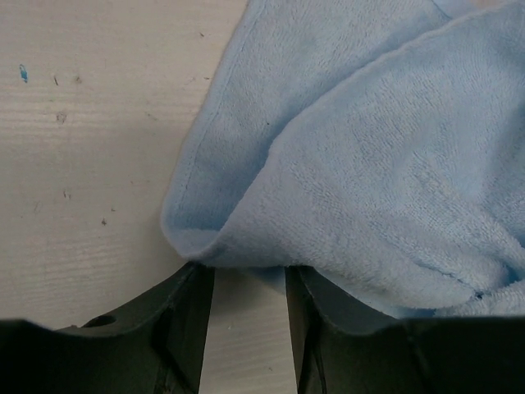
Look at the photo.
fingertips—the blue towel near (349,159) distance?
(A) 6 cm
(B) 4 cm

(A) 6 cm

